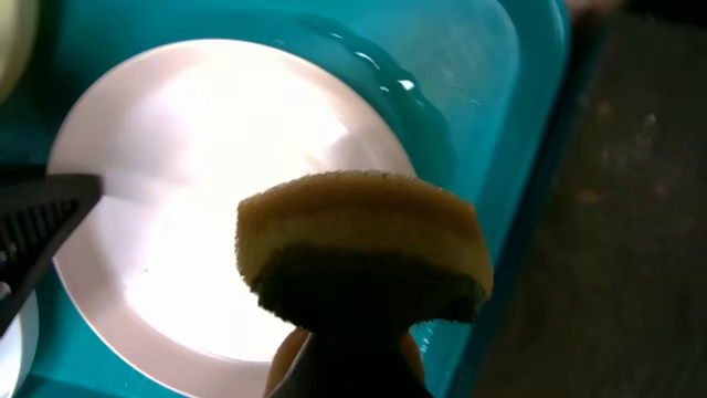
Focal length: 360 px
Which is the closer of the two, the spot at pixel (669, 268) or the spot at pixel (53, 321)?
The spot at pixel (669, 268).

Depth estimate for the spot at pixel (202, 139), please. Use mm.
177 millimeters.

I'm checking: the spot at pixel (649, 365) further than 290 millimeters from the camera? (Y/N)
N.

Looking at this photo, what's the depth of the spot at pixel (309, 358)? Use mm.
66 millimeters.

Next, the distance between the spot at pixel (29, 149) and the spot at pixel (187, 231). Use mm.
93 millimeters.

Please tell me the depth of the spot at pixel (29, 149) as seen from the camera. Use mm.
187 millimeters.

